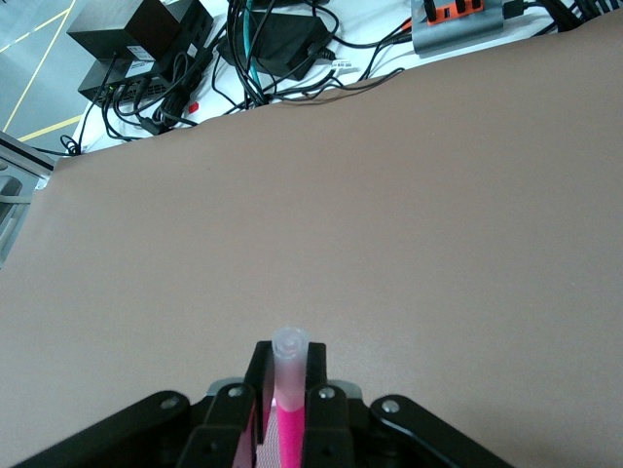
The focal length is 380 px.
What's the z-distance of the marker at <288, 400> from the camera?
0.156 meters
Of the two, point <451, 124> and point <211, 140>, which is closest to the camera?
Point <451, 124>
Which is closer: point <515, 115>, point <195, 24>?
Point <515, 115>
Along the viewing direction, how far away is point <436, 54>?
0.433 meters
